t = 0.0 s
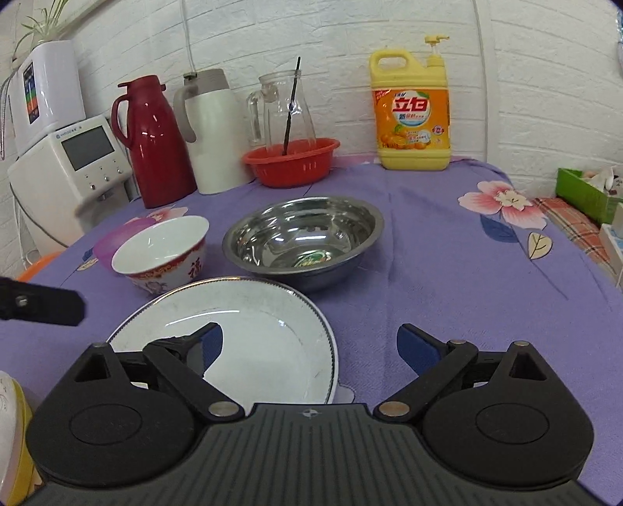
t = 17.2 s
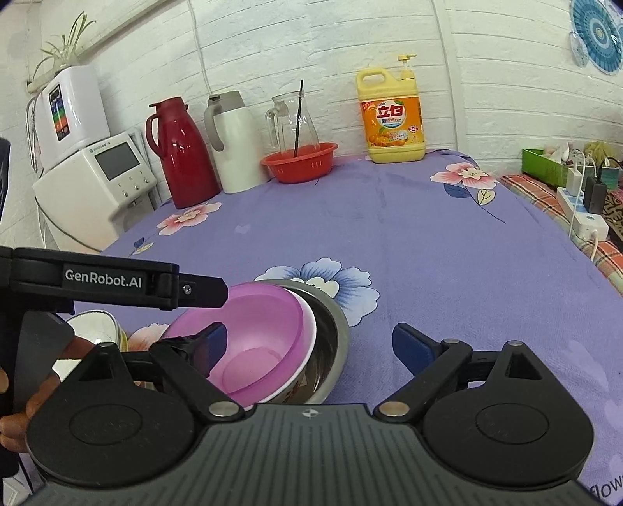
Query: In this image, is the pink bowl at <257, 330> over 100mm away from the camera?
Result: Yes.
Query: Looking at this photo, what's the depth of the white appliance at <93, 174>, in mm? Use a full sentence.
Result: The white appliance at <93, 174> lies at roughly 620mm from the camera.
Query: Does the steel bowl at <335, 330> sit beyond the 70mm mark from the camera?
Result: Yes.
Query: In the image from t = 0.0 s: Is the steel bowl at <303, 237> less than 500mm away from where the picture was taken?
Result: Yes.
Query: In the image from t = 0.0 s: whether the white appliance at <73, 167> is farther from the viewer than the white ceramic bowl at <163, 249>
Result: Yes.
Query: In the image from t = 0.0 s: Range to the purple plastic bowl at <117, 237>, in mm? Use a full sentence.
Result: The purple plastic bowl at <117, 237> sits 351mm from the camera.
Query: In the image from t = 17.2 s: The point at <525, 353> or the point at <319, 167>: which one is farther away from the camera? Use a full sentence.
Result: Between the point at <525, 353> and the point at <319, 167>, the one lying at greater depth is the point at <319, 167>.
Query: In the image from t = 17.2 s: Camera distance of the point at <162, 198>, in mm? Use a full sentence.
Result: The z-distance from the camera to the point at <162, 198> is 898mm.
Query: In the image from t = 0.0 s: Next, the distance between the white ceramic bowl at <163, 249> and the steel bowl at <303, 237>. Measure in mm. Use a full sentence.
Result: Measured in 3D, the distance from the white ceramic bowl at <163, 249> to the steel bowl at <303, 237> is 165mm.
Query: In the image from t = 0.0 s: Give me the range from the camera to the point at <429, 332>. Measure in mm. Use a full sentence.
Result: The depth of the point at <429, 332> is 186mm.
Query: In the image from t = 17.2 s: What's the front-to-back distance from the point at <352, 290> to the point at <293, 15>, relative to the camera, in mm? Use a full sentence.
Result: The depth of the point at <293, 15> exceeds that of the point at <352, 290> by 303mm.
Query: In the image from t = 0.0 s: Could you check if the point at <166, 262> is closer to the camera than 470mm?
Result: Yes.
